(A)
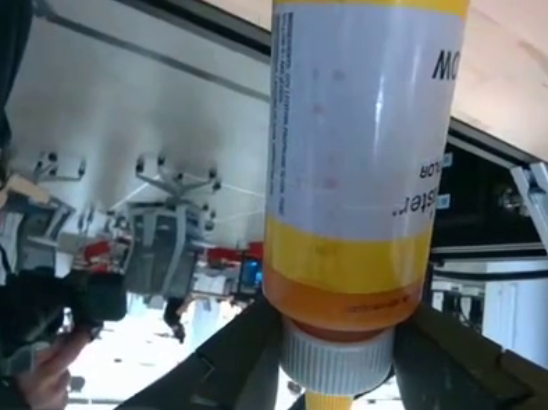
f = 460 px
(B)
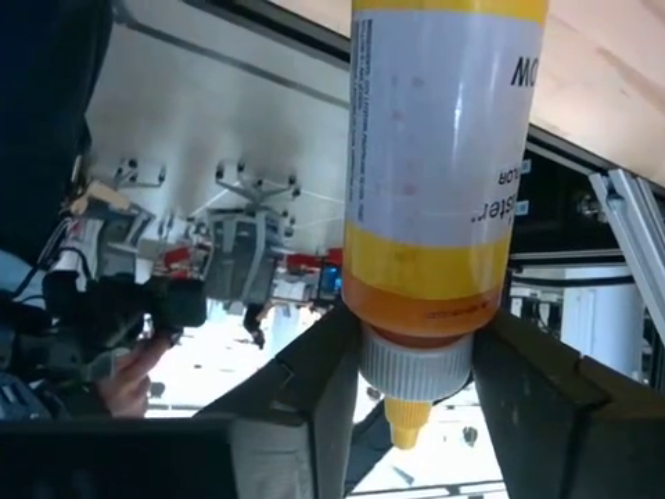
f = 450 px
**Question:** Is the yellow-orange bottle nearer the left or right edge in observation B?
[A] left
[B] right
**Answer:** B

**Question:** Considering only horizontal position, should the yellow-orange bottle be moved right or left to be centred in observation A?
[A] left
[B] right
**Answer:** A

